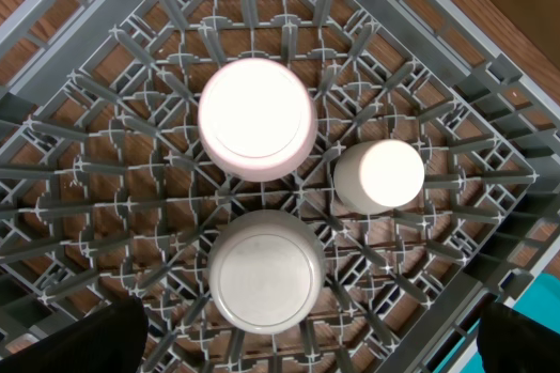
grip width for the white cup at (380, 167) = 5.9 cm
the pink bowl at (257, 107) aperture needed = 10.1 cm
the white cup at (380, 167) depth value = 29.0 cm
